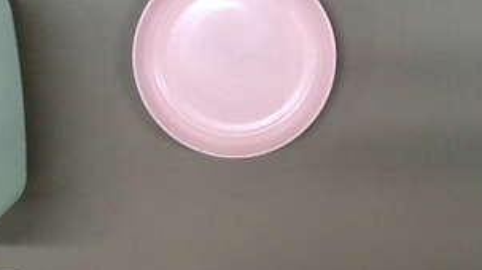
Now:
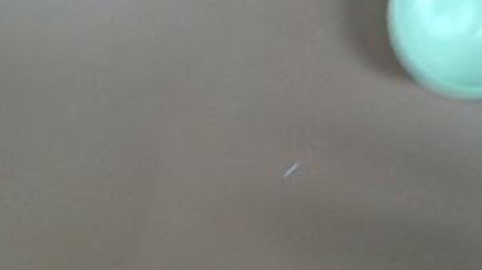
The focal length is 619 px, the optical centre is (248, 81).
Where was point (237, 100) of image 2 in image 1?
out of view
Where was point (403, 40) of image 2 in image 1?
out of view
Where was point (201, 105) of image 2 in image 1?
out of view
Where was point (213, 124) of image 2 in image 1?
out of view
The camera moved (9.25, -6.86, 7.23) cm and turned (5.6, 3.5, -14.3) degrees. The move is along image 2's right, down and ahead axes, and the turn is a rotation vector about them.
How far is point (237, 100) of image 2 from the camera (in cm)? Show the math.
In image 1: out of view, so can't triangulate
Depth by eye ≈ 54.4 cm
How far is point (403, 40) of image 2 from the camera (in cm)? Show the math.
In image 1: out of view, so can't triangulate
Depth by eye ≈ 50.5 cm
